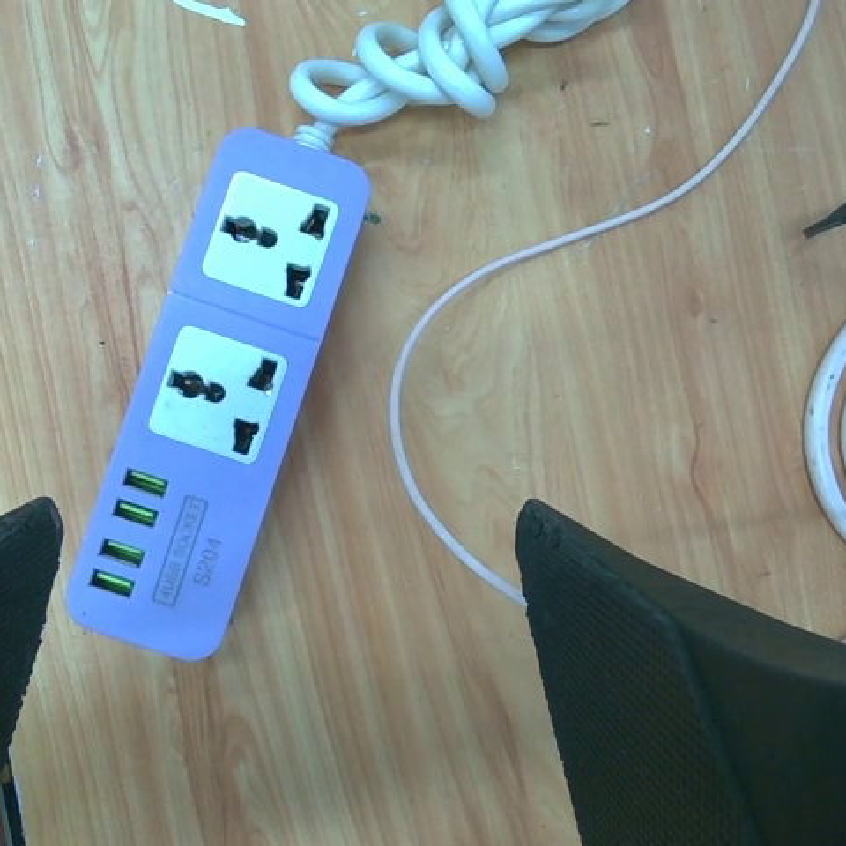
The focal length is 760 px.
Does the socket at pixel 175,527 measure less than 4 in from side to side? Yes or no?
Yes.
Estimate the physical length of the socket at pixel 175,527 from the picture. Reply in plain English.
The estimate for the length of the socket at pixel 175,527 is 6.2 in.
